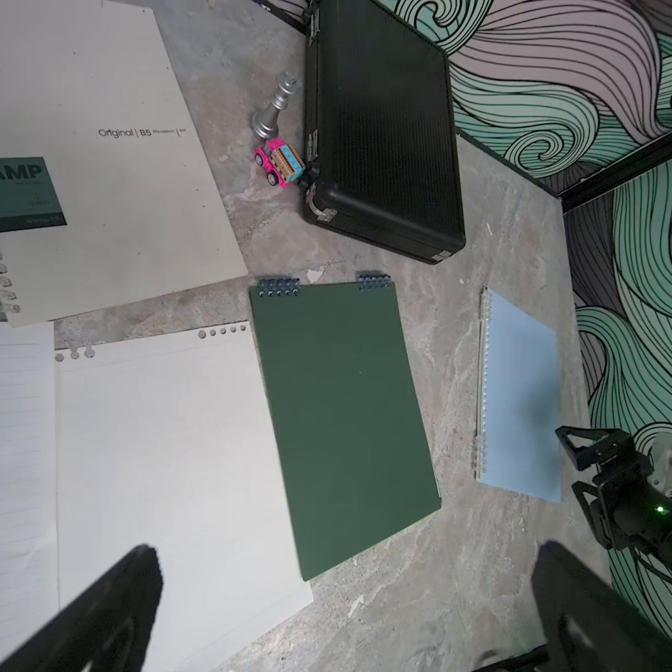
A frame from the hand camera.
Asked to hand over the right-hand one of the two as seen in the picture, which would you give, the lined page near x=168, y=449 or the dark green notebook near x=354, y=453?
The dark green notebook.

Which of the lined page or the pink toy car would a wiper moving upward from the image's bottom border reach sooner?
The lined page.

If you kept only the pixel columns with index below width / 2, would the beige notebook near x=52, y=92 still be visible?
Yes.

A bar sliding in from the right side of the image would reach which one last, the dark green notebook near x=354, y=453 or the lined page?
The lined page.

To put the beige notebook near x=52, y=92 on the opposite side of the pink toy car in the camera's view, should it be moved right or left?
Right.

